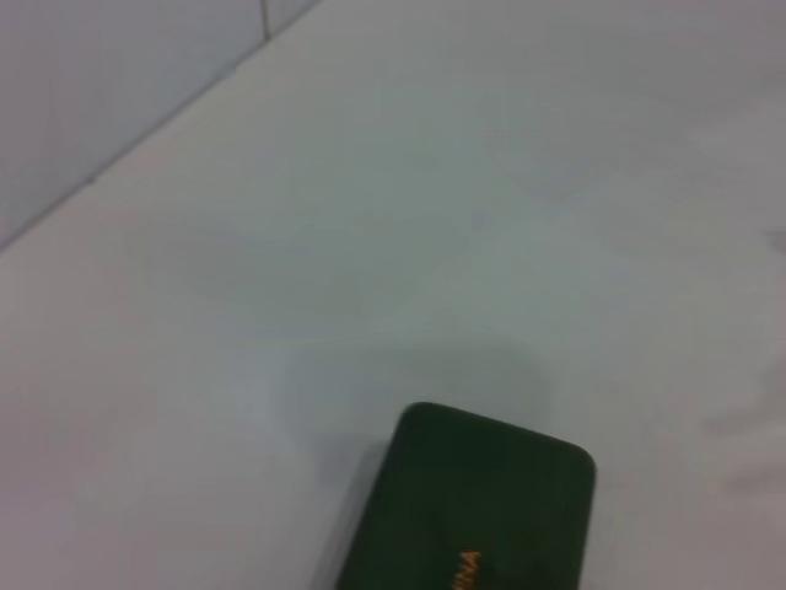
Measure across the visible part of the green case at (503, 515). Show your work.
True size ~ 6.8 cm
Edge pixels: (371, 494), (586, 529)
Size in the image = sqrt((586 - 371)**2 + (529 - 494)**2) = 218 px
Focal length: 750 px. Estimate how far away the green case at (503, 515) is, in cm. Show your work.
Distance = focal length * true size / size in the image = 750 * 6.8 / 218 = 23.4 cm
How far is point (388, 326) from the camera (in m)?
0.302
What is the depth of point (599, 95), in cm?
40.9
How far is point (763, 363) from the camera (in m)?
0.295
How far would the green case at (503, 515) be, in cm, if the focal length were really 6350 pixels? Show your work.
Distance = focal length * true size / size in the image = 6350 * 6.8 / 218 = 198.1 cm
